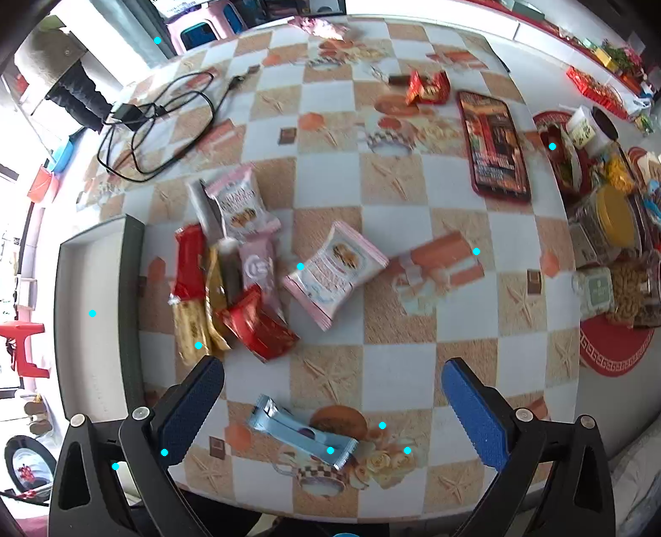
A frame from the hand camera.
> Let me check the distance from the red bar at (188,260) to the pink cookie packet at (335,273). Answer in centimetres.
14.2cm
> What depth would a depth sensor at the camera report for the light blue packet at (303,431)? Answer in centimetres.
19.5cm
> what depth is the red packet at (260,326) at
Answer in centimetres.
19.8cm
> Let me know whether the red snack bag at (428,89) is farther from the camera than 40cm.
No
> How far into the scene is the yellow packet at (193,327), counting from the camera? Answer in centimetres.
22.2cm
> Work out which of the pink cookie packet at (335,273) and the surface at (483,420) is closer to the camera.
The surface at (483,420)
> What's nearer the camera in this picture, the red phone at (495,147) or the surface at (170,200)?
The red phone at (495,147)
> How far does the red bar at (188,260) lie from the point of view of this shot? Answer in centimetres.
22.5cm
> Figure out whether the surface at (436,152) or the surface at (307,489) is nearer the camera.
The surface at (307,489)
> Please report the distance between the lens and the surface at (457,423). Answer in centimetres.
19.3cm
